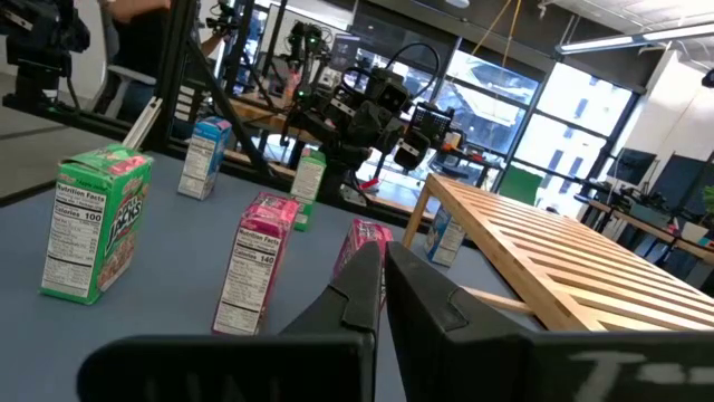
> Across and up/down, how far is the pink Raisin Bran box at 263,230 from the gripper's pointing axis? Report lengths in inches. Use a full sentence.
To center the pink Raisin Bran box at 263,230 on the tool axis, the gripper moves 3.2 in to the left and 2.6 in down.
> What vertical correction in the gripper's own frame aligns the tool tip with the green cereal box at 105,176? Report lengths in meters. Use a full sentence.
The TCP, moving up or down in the end effector's frame to center on the green cereal box at 105,176, needs to go 0.021 m down.
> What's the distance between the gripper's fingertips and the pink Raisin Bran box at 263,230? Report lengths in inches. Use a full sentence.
The gap between the jaw tips and the pink Raisin Bran box at 263,230 is about 7.8 in.
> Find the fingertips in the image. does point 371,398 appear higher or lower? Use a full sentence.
In the image, point 371,398 appears lower than the fingertips.
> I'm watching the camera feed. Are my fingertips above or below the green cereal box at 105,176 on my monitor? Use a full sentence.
In the image, the fingertips are below the green cereal box at 105,176.
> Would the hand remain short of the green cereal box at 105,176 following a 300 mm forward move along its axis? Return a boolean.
false
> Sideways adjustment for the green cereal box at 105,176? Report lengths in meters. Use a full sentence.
The lateral shift required before the jaws line up with the green cereal box at 105,176 is 0.197 m to the left.
